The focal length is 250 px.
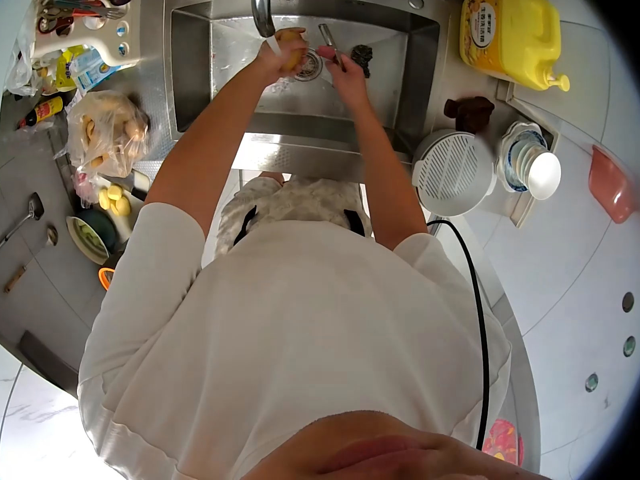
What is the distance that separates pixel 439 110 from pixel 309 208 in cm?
40.0

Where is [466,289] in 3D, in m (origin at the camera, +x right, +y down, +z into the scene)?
(0.180, 0.059, 0.257)

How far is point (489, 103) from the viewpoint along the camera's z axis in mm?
431

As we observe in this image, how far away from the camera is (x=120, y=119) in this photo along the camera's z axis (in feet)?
1.40

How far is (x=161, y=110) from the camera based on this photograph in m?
0.49

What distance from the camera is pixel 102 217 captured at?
2.317ft

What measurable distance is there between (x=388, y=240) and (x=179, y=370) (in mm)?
385

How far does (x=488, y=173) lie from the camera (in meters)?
0.53

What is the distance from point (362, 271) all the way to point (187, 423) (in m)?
0.25

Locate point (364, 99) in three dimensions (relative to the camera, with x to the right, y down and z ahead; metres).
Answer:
(0.091, -0.262, 0.405)

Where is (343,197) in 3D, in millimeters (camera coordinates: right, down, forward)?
(57, -99, 579)

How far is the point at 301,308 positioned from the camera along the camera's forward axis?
239 millimetres

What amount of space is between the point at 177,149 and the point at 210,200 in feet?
0.28

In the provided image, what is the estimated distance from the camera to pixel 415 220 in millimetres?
427

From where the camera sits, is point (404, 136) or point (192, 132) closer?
point (192, 132)

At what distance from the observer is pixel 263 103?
68.0 centimetres

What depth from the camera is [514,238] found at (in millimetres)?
889

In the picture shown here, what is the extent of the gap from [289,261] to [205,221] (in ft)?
0.40

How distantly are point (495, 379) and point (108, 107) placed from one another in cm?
88.5
